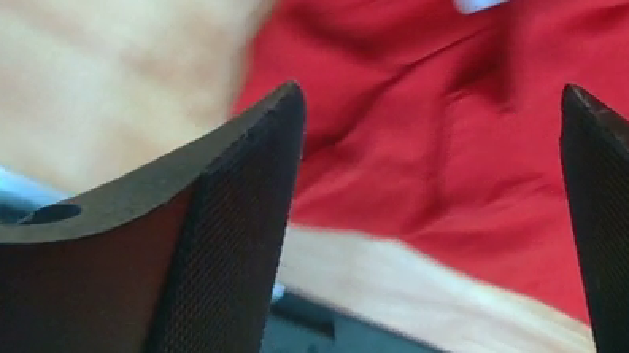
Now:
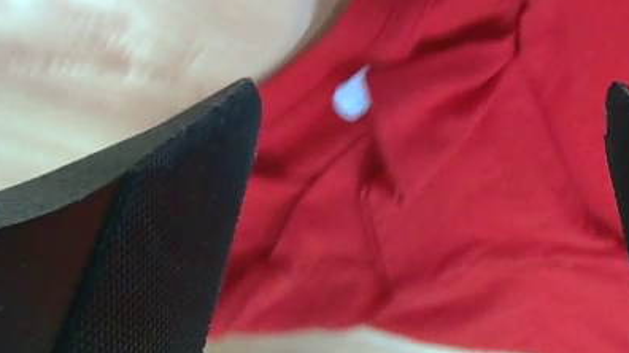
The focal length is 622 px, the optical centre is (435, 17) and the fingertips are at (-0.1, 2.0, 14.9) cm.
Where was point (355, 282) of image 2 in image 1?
[407, 191]
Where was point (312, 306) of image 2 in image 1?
[358, 208]
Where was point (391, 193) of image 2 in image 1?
[495, 98]
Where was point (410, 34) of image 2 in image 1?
out of view
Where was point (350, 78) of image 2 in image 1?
out of view
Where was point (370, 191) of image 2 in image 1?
[462, 96]
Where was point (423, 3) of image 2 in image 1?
out of view
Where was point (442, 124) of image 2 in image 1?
[570, 36]
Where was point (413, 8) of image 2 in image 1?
out of view
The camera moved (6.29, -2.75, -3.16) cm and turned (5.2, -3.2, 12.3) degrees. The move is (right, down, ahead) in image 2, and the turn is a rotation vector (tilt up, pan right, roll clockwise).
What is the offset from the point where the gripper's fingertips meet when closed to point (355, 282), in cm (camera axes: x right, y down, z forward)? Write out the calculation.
Match in image 1: (407, 191)
Lens distortion: small
With the camera's turn undone = (407, 191) rotated by (-5.2, 3.2, -12.3) degrees = (486, 252)
Shift in x = 486 - 355 = 131 px
Pixels from centre = 486 - 435 = 51 px
Depth = (focal length * move right - pixels from centre * move ahead) / shift = (622 * 6.29 - 51 * (-3.16)) / 131 = (3912.38 - (-161.16)) / 131 = 4073.54 / 131 = 31.1 cm
Right of the camera = (x - centre x) * depth / focal length = (355 - 435) * 31.1 / 622 = -4.0 cm
Down from the camera = (y - centre y) * depth / focal length = (282 - 17) * 31.1 / 622 = 13.2 cm
Offset = (right, down, depth) - fingertips = (-4.0, 13.2, 31.1) - (-0.1, 2.0, 14.9) = (-3.9, 11.2, 16.2) cm
Between the fingers? no
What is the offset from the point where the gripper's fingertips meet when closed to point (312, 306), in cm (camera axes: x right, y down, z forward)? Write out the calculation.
Match in image 1: (358, 208)
Lens distortion: small
With the camera's turn undone = (358, 208) rotated by (-5.2, 3.2, -12.3) degrees = (441, 279)
Shift in x = 441 - 312 = 129 px
Pixels from centre = 441 - 435 = 6 px
Depth = (focal length * move right - pixels from centre * move ahead) / shift = (622 * 6.29 - 6 * (-3.16)) / 129 = (3912.38 - (-18.96)) / 129 = 3931.34 / 129 = 30.5 cm
Right of the camera = (x - centre x) * depth / focal length = (312 - 435) * 30.5 / 622 = -6.0 cm
Down from the camera = (y - centre y) * depth / focal length = (306 - 17) * 30.5 / 622 = 14.2 cm
Offset = (right, down, depth) - fingertips = (-6.0, 14.2, 30.5) - (-0.1, 2.0, 14.9) = (-5.9, 12.2, 15.6) cm
Between the fingers? no
